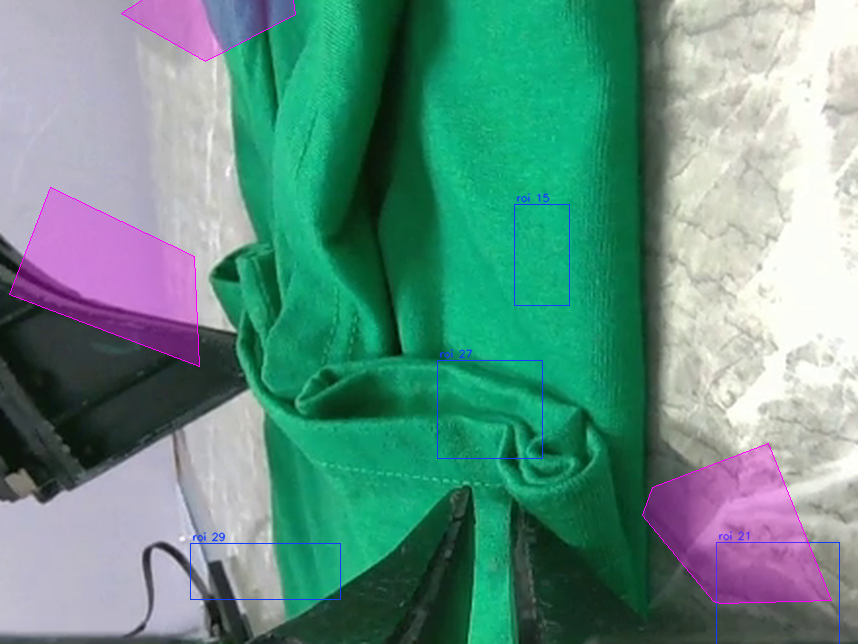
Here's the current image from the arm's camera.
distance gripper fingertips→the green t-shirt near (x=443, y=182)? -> 6.3 cm
